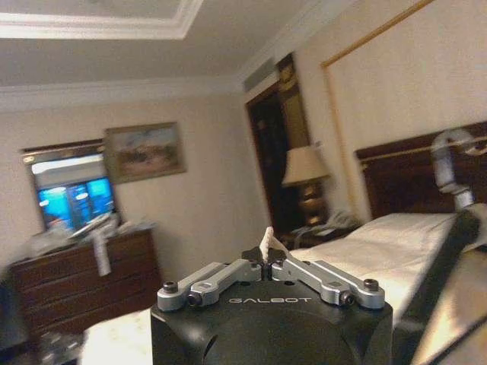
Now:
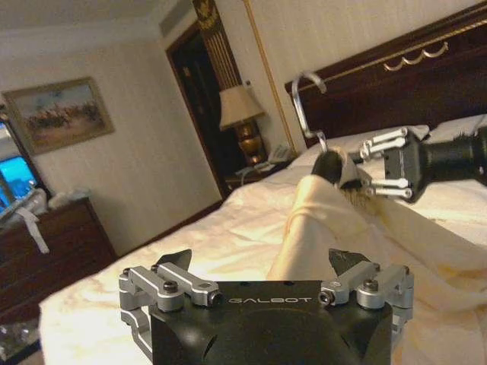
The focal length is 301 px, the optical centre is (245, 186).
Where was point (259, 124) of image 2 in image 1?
[322, 186]
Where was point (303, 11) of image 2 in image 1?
[382, 85]
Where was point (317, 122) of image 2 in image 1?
[385, 194]
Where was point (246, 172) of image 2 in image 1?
[303, 232]
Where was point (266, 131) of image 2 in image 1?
[329, 194]
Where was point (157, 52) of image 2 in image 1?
[237, 105]
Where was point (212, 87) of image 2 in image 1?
[282, 144]
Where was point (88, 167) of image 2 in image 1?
[158, 201]
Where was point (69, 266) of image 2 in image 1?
[122, 291]
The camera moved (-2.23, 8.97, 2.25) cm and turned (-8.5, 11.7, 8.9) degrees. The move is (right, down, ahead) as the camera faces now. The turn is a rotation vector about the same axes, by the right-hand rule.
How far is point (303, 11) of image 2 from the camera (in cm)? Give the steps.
In image 1: (382, 85)
Lens distortion: small
Without the rotation = (382, 85) rotated by (8.5, -11.7, -8.9) degrees = (300, 25)
Disparity in y = 25 - 11 = 14 px
Pixels from centre = 25 - 186 = -161 px
Depth = (focal length · move down - pixels from centre · move ahead) / disparity = (301 · 8.97 - (-161) · 2.25) / 14 = (2699.97 - (-362.25)) / 14 = 3062.22 / 14 = 218.7 cm
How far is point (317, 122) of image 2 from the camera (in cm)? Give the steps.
In image 1: (385, 194)
Lens distortion: small
Without the rotation = (385, 194) rotated by (8.5, -11.7, -8.9) degrees = (313, 134)
Disparity in y = 134 - 122 = 12 px
Pixels from centre = 134 - 186 = -52 px
Depth = (focal length · move down - pixels from centre · move ahead) / disparity = (301 · 8.97 - (-52) · 2.25) / 12 = (2699.97 - (-117)) / 12 = 2816.97 / 12 = 234.7 cm
